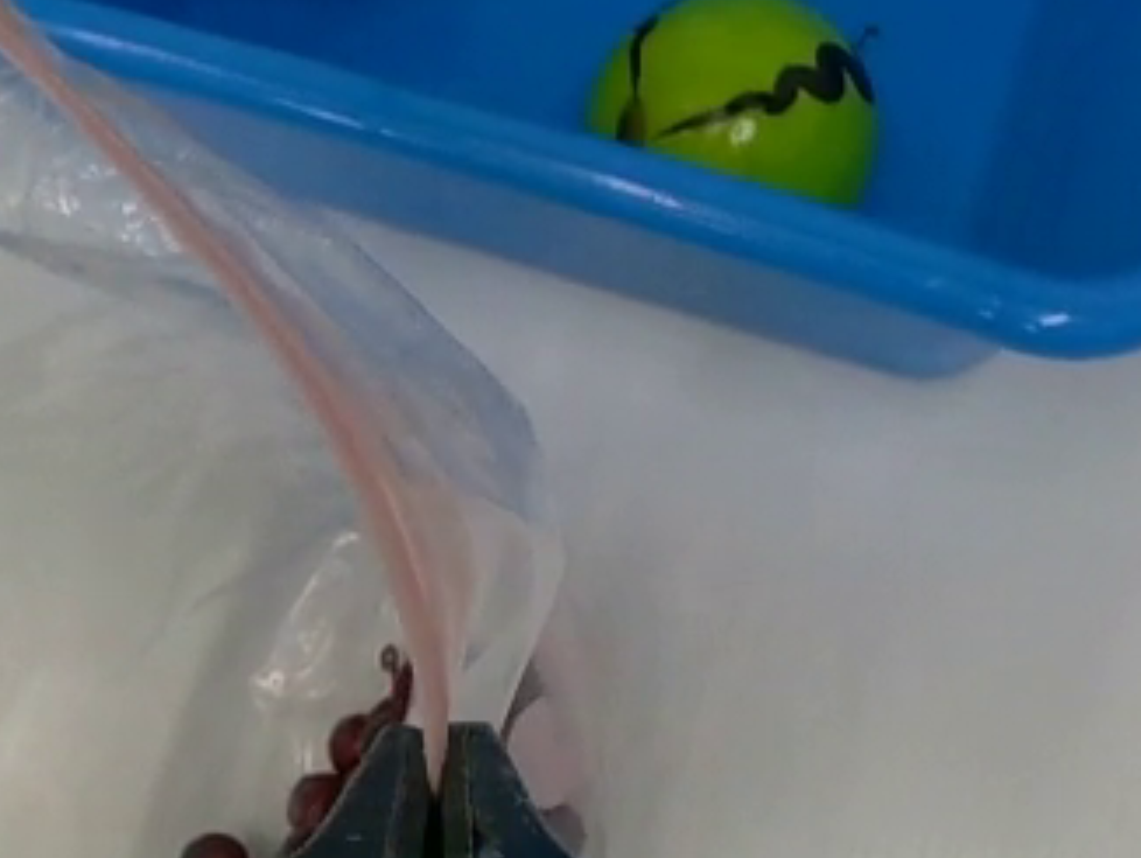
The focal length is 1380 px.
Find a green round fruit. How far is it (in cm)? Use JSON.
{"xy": [733, 82], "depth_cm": 36.1}
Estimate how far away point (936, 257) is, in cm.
30.2
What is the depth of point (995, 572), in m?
0.409
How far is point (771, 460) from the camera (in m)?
0.423
